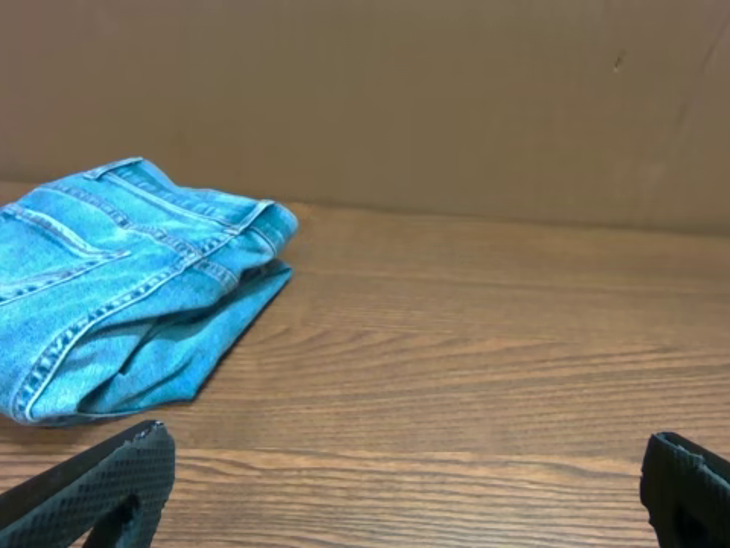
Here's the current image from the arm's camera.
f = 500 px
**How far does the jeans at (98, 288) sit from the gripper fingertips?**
292mm

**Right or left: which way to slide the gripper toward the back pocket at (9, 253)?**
left

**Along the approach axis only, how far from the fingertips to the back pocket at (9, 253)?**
250mm

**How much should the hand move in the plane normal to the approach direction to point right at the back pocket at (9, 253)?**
288mm left, then 68mm down

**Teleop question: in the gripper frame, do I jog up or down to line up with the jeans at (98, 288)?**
down

